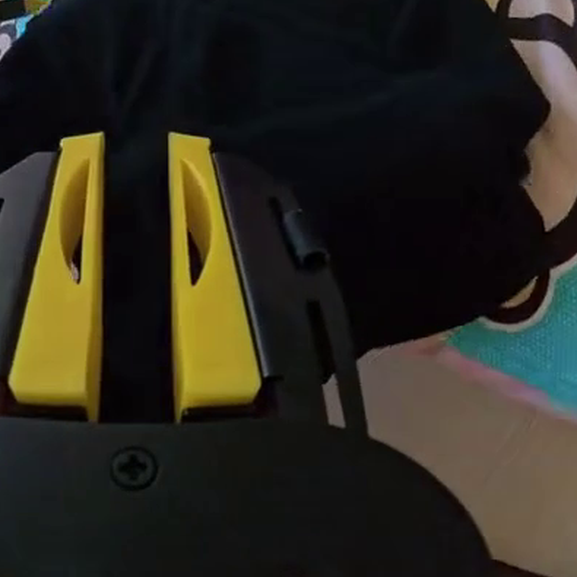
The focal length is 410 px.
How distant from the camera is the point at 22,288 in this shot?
0.066 meters

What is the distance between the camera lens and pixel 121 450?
5.3 cm

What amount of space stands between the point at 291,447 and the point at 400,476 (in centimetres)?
1.8

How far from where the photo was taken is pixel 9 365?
0.059 m

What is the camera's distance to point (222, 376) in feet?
0.232

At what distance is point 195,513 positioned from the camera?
5.1 cm

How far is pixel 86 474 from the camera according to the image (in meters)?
0.049

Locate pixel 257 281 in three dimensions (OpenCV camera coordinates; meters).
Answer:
(-0.006, -0.001, 0.084)

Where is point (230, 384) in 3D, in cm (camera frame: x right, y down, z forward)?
(-0.9, 1.6, 7.0)

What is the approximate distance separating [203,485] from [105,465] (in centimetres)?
1.3

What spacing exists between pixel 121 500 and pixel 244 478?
1.6 cm

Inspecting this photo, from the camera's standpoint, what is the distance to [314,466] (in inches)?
2.34

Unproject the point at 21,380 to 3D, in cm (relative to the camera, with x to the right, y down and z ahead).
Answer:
(-4.1, 1.8, 5.8)

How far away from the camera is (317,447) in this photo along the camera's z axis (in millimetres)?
61

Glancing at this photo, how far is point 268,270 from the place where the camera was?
86mm
